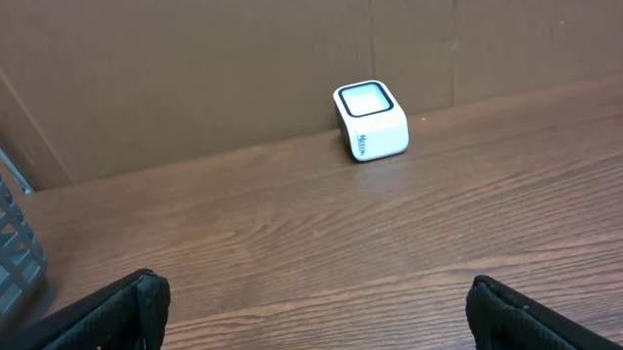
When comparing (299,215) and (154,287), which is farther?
(299,215)

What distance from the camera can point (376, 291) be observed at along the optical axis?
0.29m

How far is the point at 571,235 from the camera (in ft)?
0.99

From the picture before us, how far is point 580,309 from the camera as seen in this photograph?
0.24m

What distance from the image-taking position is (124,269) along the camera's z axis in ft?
1.25

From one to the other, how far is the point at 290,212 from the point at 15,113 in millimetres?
579

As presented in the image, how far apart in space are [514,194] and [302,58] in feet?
1.29

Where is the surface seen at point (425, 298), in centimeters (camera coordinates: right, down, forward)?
(9.7, 10.6, 27.4)

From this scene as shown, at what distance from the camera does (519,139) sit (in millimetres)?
470

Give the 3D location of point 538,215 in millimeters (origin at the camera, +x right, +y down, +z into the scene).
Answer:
(237, 43, 333)

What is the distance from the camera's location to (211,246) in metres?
0.39

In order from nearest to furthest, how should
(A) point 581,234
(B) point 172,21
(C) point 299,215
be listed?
(A) point 581,234, (C) point 299,215, (B) point 172,21

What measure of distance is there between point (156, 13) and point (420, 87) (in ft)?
1.56

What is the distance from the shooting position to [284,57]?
56.7 centimetres

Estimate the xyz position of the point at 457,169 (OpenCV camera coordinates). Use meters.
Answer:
(0.198, -0.008, 0.434)

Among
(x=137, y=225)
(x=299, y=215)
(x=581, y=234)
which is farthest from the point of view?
(x=137, y=225)

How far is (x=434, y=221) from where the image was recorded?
0.35m

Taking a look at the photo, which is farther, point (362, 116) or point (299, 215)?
point (362, 116)

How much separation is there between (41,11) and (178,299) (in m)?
0.53

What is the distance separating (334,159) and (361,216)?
159 mm

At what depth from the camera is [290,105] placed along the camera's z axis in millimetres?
611

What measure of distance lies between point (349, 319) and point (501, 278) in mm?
137

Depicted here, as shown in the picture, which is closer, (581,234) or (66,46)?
(581,234)
